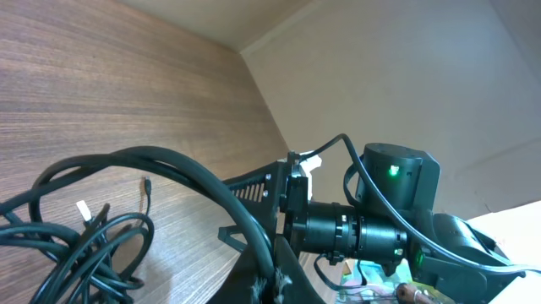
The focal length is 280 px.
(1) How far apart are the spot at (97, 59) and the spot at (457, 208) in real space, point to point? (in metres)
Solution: 0.903 m
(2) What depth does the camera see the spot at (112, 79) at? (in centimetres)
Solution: 40.3 cm
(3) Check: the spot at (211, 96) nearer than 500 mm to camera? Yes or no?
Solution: no
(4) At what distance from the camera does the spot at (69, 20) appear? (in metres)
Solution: 0.383 m
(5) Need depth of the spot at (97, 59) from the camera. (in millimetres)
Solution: 395 mm
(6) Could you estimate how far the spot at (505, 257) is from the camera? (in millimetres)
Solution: 261 mm
